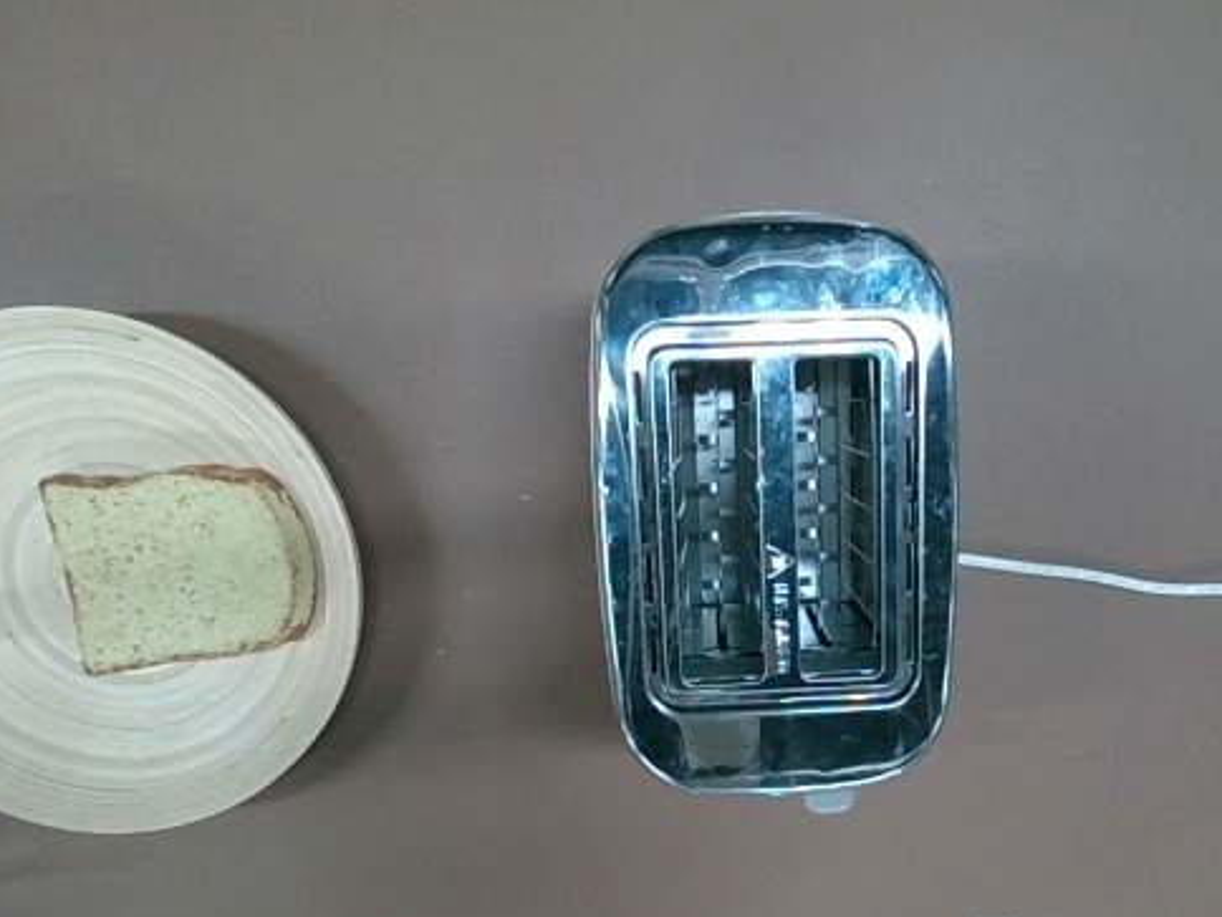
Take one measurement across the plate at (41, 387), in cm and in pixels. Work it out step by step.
Actual span ≈ 29.8 cm
Opposite edges: (146, 324), (146, 829)
Span in pixels = 829 − 324 = 505 px
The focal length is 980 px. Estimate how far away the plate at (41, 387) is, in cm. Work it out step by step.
Depth = focal length × actual span / span in pixels = 980 × 29.8 / 505 = 57.8 cm
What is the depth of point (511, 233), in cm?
55.8
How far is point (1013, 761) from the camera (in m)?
0.633
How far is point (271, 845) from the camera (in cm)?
62.5
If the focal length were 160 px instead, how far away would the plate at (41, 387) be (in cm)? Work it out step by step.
Depth = focal length × actual span / span in pixels = 160 × 29.8 / 505 = 9.4 cm
